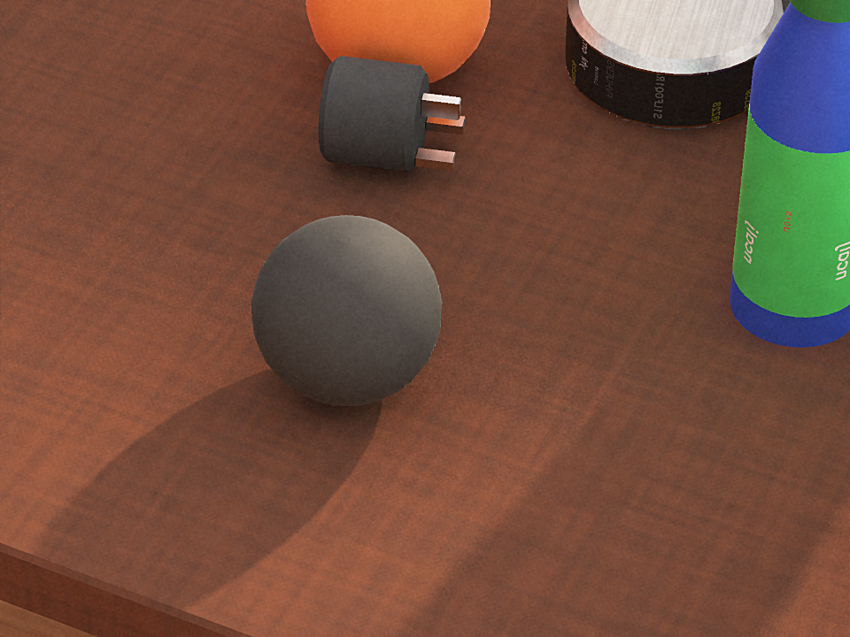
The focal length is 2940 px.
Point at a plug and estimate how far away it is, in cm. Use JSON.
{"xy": [383, 116], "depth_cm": 110.5}
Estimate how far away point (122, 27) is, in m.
1.199
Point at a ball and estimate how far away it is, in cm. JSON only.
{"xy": [346, 310], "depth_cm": 99.3}
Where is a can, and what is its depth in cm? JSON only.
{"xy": [668, 57], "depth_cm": 113.0}
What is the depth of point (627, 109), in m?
1.147
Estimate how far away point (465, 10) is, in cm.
113.4
